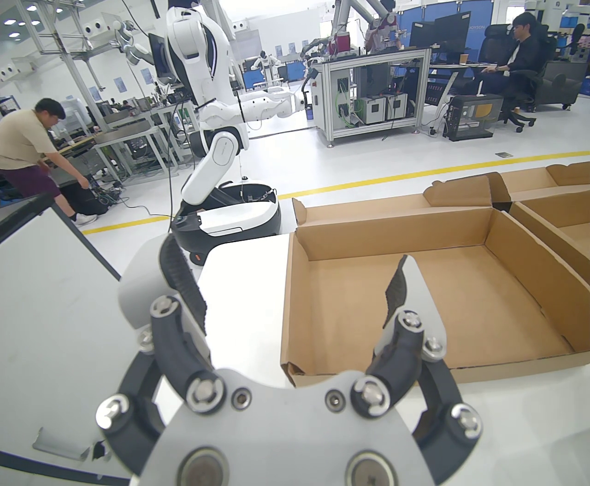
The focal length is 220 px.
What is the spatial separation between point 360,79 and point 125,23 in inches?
127.26

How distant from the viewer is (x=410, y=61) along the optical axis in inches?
101.23

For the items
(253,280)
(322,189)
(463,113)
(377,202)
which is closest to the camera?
(253,280)

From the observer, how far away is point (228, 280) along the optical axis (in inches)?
15.68

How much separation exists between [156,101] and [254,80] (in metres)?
2.230

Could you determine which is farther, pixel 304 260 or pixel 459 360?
pixel 304 260

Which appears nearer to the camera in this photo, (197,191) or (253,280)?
(253,280)

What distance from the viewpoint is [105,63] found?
3.828 meters

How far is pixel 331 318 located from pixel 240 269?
0.195 m

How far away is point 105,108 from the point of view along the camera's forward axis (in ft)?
10.945

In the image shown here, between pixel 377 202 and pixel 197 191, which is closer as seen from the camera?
pixel 377 202

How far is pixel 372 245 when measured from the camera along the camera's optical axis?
0.368 metres

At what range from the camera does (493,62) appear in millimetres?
2185

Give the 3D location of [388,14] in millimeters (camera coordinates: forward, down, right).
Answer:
(2313, -2677, 1158)

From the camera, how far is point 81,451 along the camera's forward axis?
329mm

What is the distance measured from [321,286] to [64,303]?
46.0cm

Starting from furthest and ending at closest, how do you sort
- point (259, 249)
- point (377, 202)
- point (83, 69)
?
point (83, 69) → point (377, 202) → point (259, 249)

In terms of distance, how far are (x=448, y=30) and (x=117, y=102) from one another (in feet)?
16.288

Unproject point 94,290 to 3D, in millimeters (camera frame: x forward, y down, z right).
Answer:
(441, 93, -405)

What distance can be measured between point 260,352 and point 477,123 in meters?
3.430

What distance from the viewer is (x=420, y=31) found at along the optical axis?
2461 mm

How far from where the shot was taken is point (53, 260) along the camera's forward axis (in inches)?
14.49

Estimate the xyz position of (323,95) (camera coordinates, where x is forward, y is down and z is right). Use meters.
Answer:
(2.596, -1.822, 0.430)
